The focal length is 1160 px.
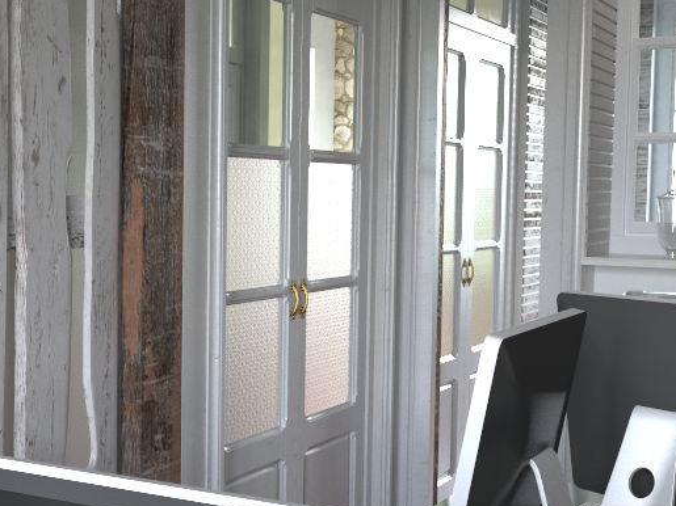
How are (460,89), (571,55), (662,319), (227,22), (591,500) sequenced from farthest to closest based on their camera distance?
(460,89) → (571,55) → (227,22) → (591,500) → (662,319)

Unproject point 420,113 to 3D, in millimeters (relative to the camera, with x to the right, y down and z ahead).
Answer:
(287, -491, 4125)

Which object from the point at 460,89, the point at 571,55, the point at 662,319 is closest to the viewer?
the point at 662,319

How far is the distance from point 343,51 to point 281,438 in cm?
127

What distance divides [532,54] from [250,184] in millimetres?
2584

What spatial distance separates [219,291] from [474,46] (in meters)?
2.31

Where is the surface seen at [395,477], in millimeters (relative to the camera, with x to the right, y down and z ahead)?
(206, 813, 4214)

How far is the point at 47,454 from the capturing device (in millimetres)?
2506

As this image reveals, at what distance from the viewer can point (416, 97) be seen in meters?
4.12

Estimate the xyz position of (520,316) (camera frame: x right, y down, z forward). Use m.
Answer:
(0.85, 0.30, 5.54)

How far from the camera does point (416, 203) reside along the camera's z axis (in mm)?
4139

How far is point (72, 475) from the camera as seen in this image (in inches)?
30.7

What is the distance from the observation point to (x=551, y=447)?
6.21ft

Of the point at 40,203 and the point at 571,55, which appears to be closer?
the point at 40,203

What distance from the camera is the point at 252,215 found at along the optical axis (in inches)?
131

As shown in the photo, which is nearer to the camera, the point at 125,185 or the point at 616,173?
the point at 125,185

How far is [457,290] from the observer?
16.0 ft

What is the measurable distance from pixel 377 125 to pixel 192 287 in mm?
1317

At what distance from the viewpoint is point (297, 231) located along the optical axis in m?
3.54

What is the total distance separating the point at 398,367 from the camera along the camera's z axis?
4.20 meters

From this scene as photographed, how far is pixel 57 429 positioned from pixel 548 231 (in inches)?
78.4

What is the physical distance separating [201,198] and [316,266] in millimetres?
823
